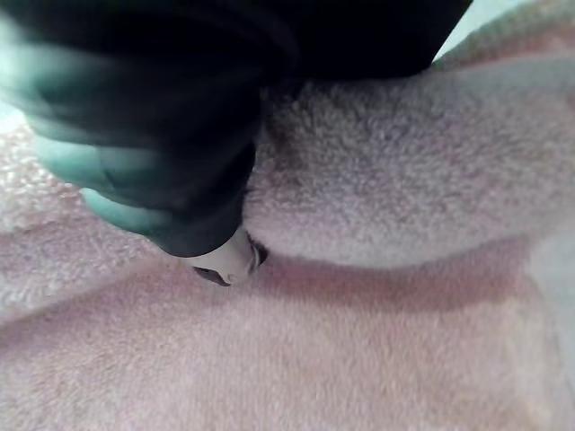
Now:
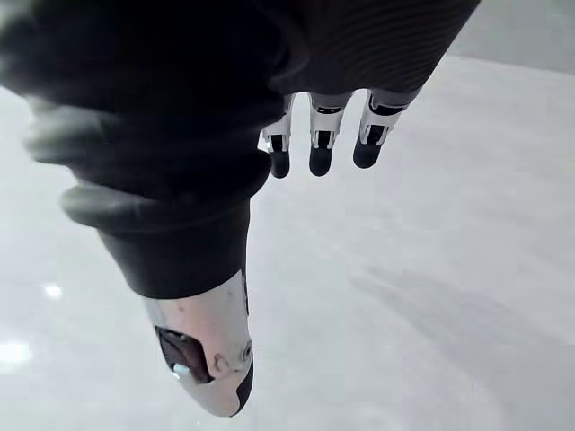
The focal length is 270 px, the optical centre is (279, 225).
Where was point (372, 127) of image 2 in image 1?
moved
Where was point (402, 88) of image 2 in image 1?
on the gripper
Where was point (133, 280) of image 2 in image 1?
on the gripper
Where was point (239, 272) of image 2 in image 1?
on the gripper
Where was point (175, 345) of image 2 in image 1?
on the gripper
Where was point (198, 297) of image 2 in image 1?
on the gripper
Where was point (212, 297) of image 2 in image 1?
on the gripper
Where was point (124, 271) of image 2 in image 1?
on the gripper
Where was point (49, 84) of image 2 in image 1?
on the gripper
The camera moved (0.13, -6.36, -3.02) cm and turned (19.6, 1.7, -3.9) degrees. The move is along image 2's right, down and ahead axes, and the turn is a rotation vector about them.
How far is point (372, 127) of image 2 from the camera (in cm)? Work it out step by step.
Same point in image 1: it moved, so can't triangulate
Depth by eye ≈ 14.0 cm
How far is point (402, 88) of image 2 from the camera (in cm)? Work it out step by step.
Same point in image 1: it moves with the camera, so can't triangulate
Depth by eye ≈ 7.6 cm
